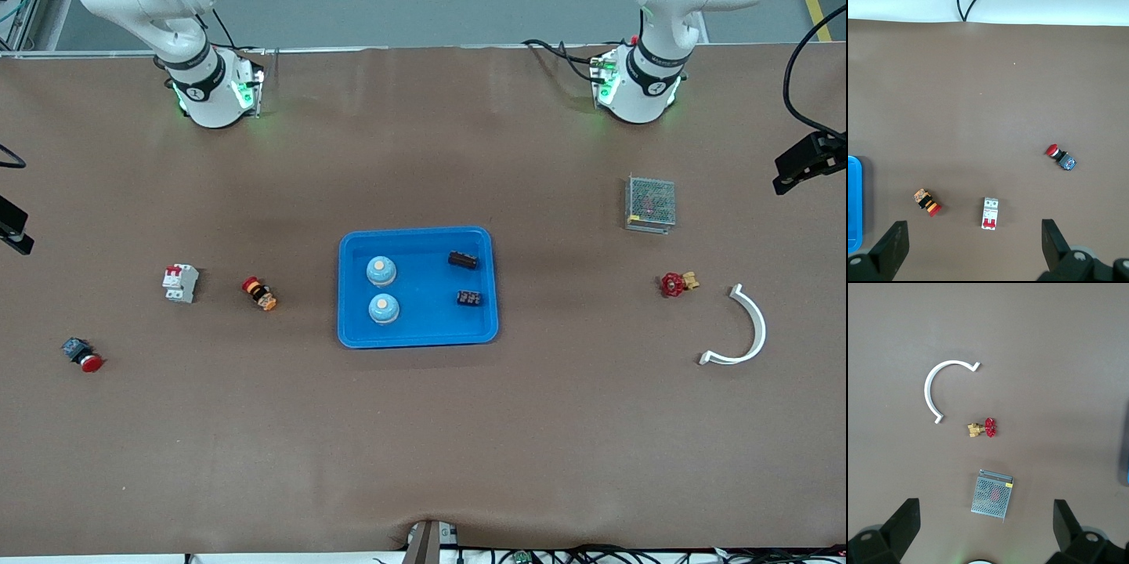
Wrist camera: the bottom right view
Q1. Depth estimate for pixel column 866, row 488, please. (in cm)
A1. 70.5

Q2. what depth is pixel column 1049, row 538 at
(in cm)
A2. 67.7

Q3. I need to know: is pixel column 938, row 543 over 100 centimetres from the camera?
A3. no

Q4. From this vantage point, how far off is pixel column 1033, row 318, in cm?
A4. 57.5

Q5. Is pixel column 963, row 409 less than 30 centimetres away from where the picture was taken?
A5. no

